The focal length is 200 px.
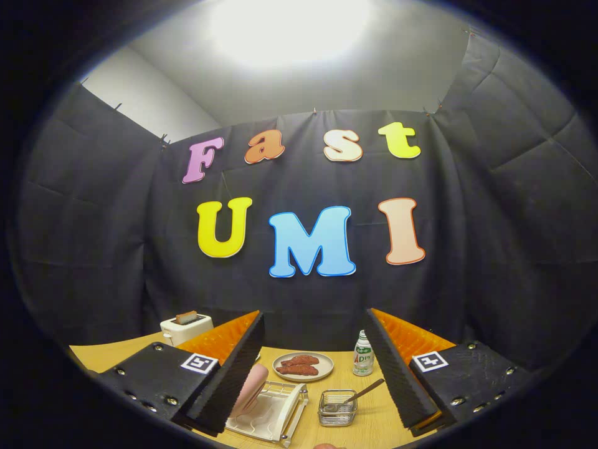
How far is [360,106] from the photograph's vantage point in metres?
2.250

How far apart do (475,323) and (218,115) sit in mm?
4020

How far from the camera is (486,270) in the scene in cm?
51.2

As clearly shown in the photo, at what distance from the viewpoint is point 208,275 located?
33.40 inches

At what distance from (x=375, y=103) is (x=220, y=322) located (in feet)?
9.964

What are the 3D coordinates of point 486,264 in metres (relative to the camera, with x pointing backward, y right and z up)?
(-0.520, 0.711, -0.167)

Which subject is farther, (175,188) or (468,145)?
(175,188)

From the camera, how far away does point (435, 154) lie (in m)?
0.806

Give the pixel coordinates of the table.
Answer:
[377,418]

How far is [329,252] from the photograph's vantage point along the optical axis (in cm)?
78.0

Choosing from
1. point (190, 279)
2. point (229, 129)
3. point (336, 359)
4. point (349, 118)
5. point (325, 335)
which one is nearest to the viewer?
point (336, 359)

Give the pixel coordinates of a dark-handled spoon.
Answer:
(363, 391)

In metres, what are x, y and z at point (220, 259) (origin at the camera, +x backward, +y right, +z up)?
(-0.864, -0.356, -0.177)

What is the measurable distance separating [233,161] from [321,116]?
1.947ft

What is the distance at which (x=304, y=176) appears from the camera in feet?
3.019

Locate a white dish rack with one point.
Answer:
[278, 411]

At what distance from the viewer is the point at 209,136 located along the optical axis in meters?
1.148

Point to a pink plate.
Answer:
(250,388)

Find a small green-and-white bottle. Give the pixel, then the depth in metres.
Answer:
(362, 354), 0.415 metres

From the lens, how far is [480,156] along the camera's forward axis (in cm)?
52.8

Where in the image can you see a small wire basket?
(337,408)

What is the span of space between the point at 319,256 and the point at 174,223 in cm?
79.1
